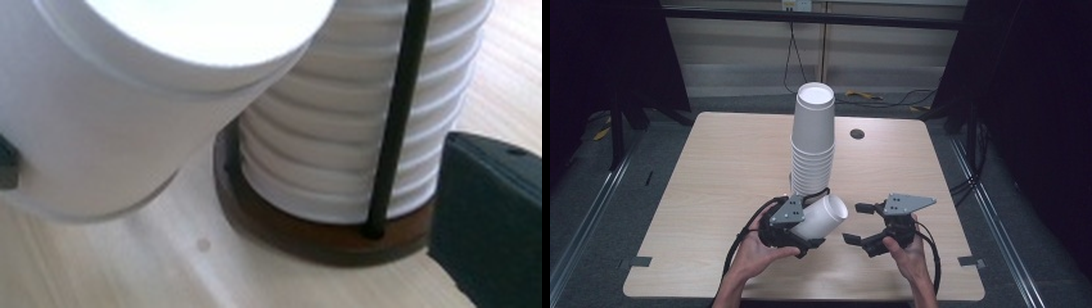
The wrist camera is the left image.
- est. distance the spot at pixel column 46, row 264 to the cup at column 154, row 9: 17.3 cm.
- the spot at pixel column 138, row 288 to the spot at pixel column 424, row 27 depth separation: 5.4 cm.
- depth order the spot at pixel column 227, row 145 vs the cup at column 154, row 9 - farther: The spot at pixel column 227, row 145.
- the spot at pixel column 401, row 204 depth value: 23.7 cm.
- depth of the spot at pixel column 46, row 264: 23.2 cm.
